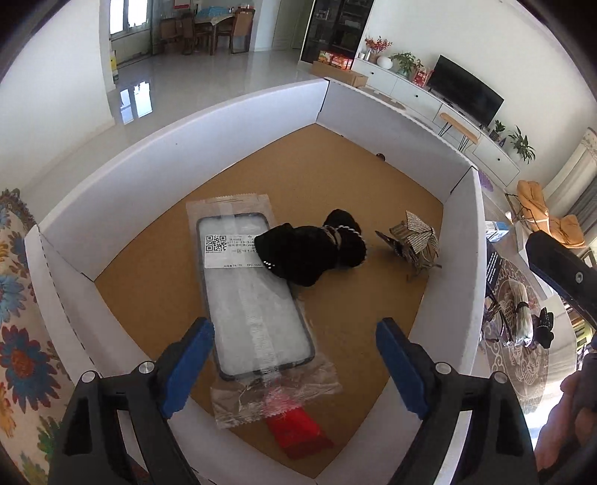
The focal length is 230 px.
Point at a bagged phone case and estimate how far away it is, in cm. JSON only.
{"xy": [253, 295], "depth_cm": 17.8}
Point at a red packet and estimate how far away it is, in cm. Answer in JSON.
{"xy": [299, 428], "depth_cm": 14.5}
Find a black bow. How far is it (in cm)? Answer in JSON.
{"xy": [313, 250], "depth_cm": 18.4}
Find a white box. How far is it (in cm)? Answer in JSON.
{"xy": [112, 179], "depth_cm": 14.8}
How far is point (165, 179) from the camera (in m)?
0.206
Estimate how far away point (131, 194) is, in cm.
17.8
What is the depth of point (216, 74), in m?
1.939
